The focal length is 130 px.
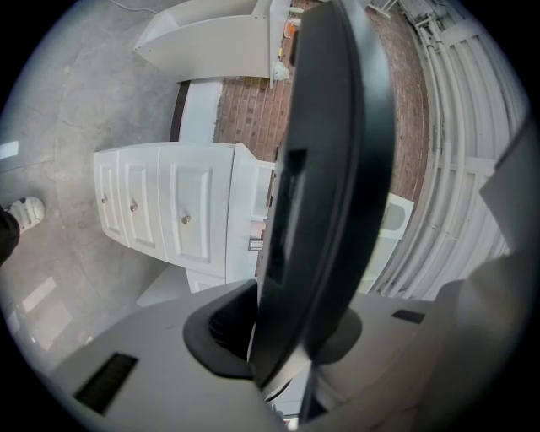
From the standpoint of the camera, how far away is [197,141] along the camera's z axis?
2.542 feet

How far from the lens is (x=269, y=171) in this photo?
803 mm

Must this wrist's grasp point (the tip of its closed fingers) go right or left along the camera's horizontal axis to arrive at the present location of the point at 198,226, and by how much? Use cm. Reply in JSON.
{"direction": "left", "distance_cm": 19.8}

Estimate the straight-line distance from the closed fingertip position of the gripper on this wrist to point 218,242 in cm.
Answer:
26.9

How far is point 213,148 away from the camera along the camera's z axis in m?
0.262

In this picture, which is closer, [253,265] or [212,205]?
[212,205]

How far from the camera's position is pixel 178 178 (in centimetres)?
28.2

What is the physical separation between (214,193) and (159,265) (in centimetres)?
109.1

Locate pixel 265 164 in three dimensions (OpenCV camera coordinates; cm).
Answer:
(-1.6, -24.4, 58.5)

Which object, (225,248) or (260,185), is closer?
(225,248)

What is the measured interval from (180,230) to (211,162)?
0.711ft

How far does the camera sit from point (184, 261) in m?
0.360

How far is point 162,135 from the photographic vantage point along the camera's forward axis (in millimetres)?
661

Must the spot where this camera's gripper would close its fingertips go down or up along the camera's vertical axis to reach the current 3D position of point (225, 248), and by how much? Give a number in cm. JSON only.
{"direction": "down", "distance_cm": 4.1}

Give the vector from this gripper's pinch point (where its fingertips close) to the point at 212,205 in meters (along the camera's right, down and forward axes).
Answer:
(-0.149, -0.077, 0.194)

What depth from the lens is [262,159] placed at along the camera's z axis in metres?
0.852

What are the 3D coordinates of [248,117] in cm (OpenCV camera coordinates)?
(-13.9, -67.7, 75.3)

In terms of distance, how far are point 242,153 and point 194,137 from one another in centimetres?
79.4

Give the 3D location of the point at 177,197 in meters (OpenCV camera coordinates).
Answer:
(-0.242, -0.048, 0.296)

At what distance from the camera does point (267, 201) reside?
0.866 meters

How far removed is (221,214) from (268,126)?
0.776 metres

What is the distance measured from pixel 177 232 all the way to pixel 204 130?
804mm

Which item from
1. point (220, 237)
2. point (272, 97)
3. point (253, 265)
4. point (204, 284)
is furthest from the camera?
point (253, 265)

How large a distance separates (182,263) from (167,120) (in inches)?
39.44

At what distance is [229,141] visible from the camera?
0.806 metres

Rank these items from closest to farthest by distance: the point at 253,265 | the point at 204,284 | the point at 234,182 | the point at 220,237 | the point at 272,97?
1. the point at 234,182
2. the point at 220,237
3. the point at 204,284
4. the point at 272,97
5. the point at 253,265

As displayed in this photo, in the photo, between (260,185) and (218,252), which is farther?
(260,185)
